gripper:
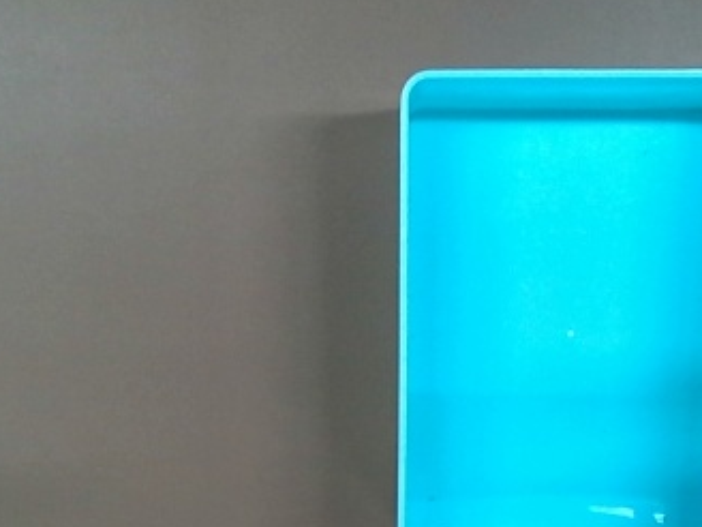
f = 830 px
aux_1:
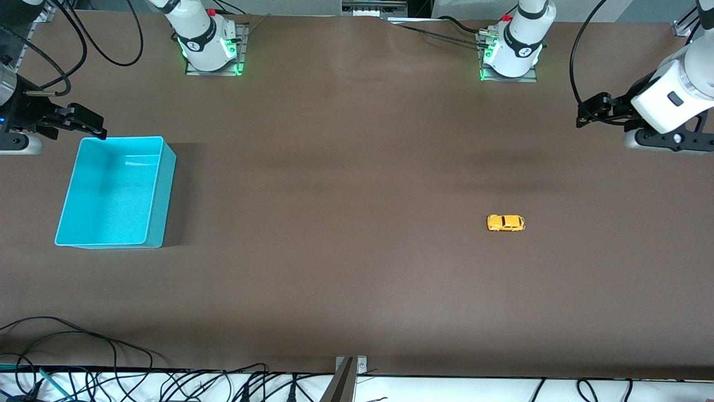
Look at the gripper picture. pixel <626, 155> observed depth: 55.6 cm
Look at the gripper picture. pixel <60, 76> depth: 55.0 cm
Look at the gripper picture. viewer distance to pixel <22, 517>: 57.3 cm
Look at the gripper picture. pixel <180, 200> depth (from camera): 55.6 cm
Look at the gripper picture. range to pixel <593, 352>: 56.6 cm
